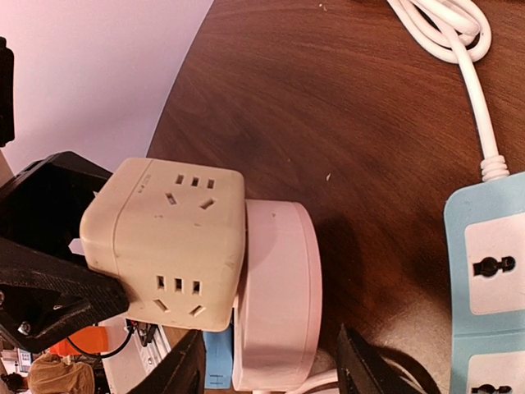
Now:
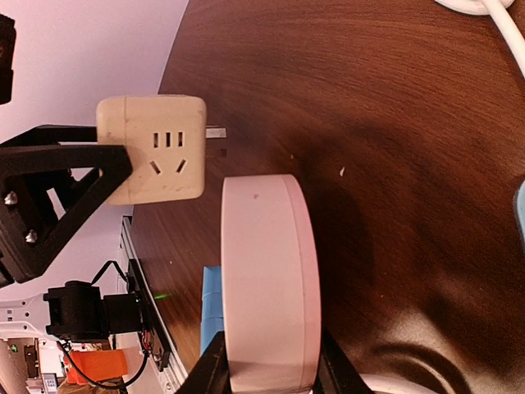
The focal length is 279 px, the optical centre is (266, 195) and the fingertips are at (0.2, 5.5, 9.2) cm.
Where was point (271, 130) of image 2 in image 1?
[275, 135]
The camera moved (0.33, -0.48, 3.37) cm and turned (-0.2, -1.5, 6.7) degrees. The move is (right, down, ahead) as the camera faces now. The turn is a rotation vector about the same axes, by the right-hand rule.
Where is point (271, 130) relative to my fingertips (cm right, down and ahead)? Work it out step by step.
In image 1: (275, 135)
Lens distortion: small
Without the rotation = (275, 135) rotated by (0.2, 1.5, -6.7) degrees = (275, 133)
Parallax in x = 275 - 271 = 4 px, too small to triangulate
Depth ≈ 18.2 cm
Right of the camera = (x - centre x) · depth / focal length = (271 - 266) · 18.2 / 279 = 0.3 cm
Down from the camera = (y - centre y) · depth / focal length = (130 - 195) · 18.2 / 279 = -4.2 cm
Offset = (right, down, depth) - fingertips = (0.3, -4.2, 18.2) - (0.2, 5.5, 9.2) = (0.1, -9.7, 9.0) cm
Between the fingers? no
